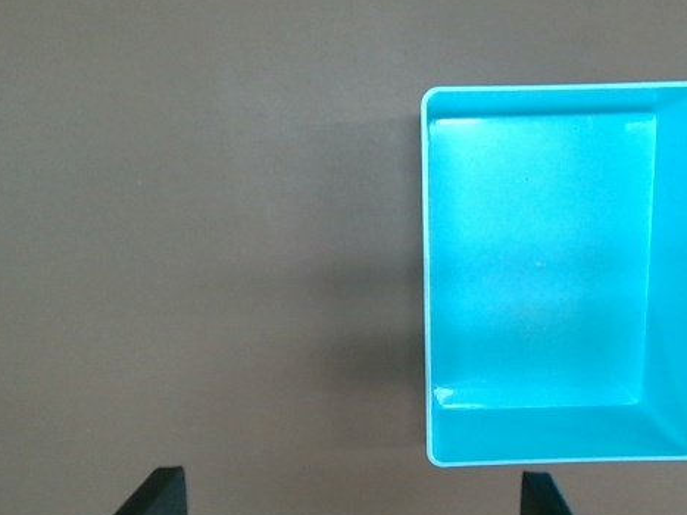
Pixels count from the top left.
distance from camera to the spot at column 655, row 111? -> 516 mm
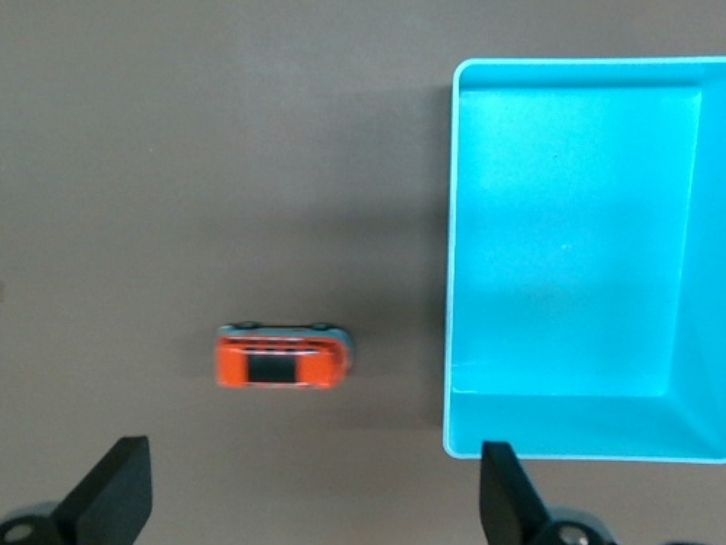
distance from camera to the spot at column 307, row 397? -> 577 mm
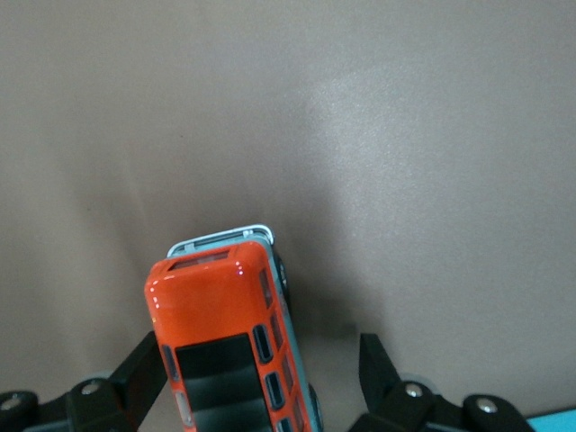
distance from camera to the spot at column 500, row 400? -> 98 mm
